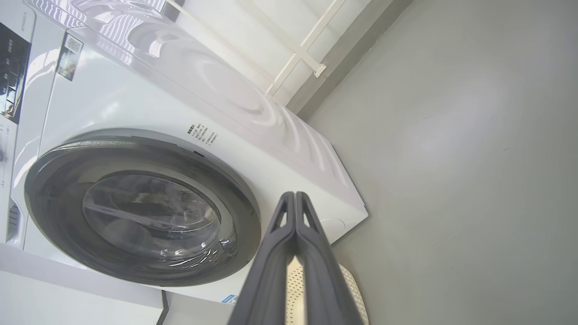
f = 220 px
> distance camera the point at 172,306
169 cm
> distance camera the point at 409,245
50 cm
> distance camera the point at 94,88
33 cm
